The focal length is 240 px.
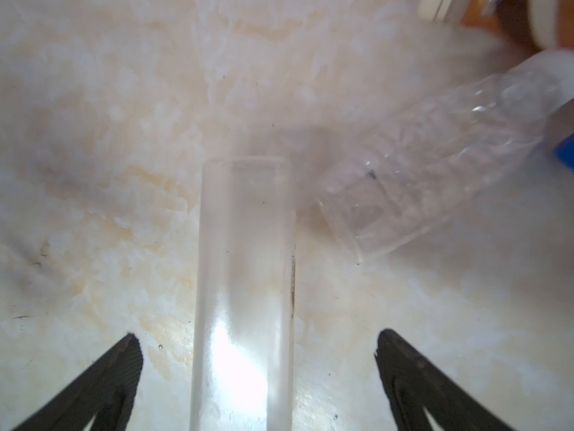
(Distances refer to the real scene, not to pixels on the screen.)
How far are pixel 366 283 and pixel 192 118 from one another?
0.184 metres

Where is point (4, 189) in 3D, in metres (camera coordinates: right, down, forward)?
(-0.285, -0.024, 0.212)

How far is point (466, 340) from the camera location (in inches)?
6.96

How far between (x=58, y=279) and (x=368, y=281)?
26.7cm

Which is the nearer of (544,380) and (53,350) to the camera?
(544,380)

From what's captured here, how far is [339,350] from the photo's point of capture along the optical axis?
183 millimetres

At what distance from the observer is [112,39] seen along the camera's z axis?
21.0cm

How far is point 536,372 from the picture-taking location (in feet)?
0.569

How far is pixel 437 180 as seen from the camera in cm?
18.2

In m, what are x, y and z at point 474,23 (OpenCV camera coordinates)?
(0.115, -0.112, 0.163)

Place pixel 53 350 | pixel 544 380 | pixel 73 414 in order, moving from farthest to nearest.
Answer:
pixel 53 350, pixel 544 380, pixel 73 414

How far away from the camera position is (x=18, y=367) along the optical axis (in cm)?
20.2

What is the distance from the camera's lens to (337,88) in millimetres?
191

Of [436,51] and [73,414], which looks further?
[436,51]

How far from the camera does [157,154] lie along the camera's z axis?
7.90 inches

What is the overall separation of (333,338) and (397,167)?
12.3cm

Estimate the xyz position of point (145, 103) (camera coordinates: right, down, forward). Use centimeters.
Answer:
(-12.9, -9.5, 20.4)

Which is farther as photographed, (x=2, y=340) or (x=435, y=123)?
(x=2, y=340)

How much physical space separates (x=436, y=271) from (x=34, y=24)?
0.429 m

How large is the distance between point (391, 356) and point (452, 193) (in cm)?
13.1

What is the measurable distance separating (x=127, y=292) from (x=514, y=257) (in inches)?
11.20

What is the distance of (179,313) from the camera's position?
0.632 ft

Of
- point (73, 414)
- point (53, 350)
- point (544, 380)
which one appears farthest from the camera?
point (53, 350)
